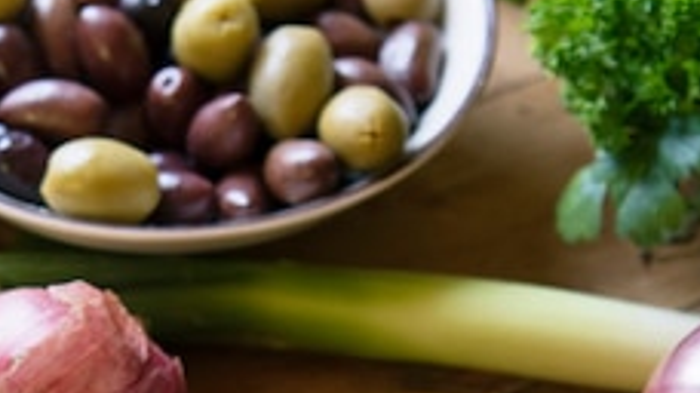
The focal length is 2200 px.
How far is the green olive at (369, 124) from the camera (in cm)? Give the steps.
Edge pixels: (316, 128), (410, 128)
Actual size ~ 2.3 cm
Size in pixels = 410 - 316 = 94 px
Depth = focal length * actual size / size in pixels = 2200 * 2.3 / 94 = 53.8 cm
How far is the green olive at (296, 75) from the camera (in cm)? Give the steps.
Edge pixels: (290, 25), (290, 138)
Actual size ~ 2.8 cm
Size in pixels = 138 - 25 = 113 px
Depth = focal length * actual size / size in pixels = 2200 * 2.8 / 113 = 54.5 cm
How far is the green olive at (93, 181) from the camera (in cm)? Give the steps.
Edge pixels: (40, 184), (160, 184)
Actual size ~ 2.9 cm
Size in pixels = 160 - 40 = 120 px
Depth = focal length * actual size / size in pixels = 2200 * 2.9 / 120 = 53.2 cm
